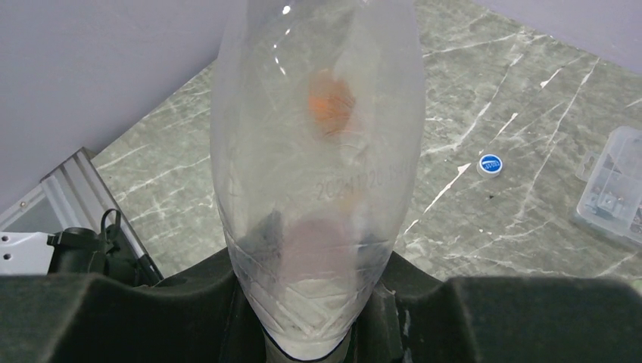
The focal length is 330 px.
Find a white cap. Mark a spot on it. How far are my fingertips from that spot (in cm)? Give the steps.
Where the fingertips would meet: at (314, 221), depth ≈ 14.9 cm
White cap: at (489, 165), depth ≈ 44.8 cm
Forward = object depth − fingertip depth = 44.8 − 14.9 = 29.9 cm
Right of the fingertips ≈ 22.8 cm
Down from the fingertips ≈ -3.8 cm
Total distance = √(forward² + right² + down²) = √(29.9² + 22.8² + (-3.8)²) = 37.8 cm
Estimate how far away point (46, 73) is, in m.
0.505
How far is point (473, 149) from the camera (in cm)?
47.8
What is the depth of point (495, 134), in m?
0.481
